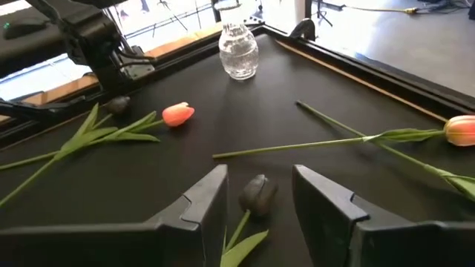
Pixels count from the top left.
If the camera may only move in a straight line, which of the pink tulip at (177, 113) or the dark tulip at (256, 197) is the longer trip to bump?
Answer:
the pink tulip
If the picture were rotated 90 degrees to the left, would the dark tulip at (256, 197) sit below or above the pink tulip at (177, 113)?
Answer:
above
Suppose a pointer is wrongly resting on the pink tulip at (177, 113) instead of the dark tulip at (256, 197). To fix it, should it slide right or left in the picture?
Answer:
right
